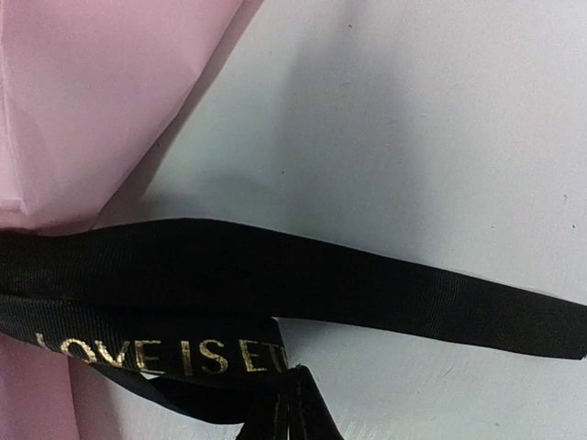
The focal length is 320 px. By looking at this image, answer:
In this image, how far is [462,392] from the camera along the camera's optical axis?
0.098 m

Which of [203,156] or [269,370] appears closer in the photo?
[269,370]

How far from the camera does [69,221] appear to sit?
0.320 ft

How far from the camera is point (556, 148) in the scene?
9.4cm

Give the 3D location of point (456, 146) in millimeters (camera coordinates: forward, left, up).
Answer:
(99, -60, 26)

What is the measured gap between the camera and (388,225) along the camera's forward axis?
0.331ft

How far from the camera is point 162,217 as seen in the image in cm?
10.8

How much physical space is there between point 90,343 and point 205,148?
0.074 metres

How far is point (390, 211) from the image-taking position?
101 mm

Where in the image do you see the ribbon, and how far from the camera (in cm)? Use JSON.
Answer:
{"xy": [275, 275], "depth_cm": 10.1}

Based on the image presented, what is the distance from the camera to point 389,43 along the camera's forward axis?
100 mm

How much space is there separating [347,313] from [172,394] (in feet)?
0.213

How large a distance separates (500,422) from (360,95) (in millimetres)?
147

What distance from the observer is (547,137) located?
9.4cm

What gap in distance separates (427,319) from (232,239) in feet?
0.237

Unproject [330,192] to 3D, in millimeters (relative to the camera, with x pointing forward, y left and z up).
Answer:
(103, -14, 9)

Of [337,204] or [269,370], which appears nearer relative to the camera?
[269,370]
